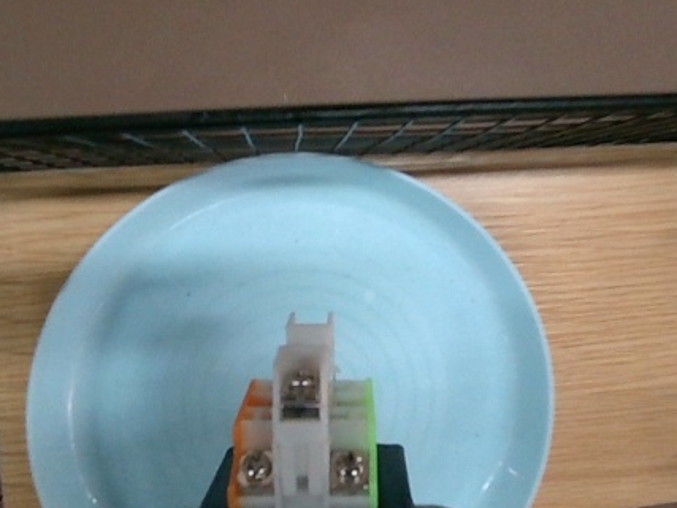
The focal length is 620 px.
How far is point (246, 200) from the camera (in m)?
0.219
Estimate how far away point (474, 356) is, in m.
0.238
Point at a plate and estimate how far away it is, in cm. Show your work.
Location: (167, 318)
Edge pixels: (35, 358), (545, 345)
Apparent span = sqrt((545 - 35)**2 + (358 - 345)**2) = 510 px
Actual span ~ 17.9 cm
Depth = focal length * actual span / apparent span = 620 * 17.9 / 510 = 21.8 cm
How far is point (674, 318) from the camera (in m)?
0.255
